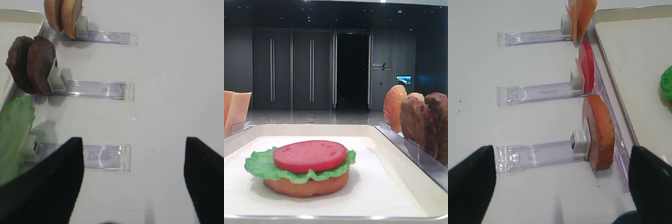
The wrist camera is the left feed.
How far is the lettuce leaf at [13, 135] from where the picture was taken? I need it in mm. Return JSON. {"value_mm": 264}
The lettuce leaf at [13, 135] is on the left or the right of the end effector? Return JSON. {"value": "left"}
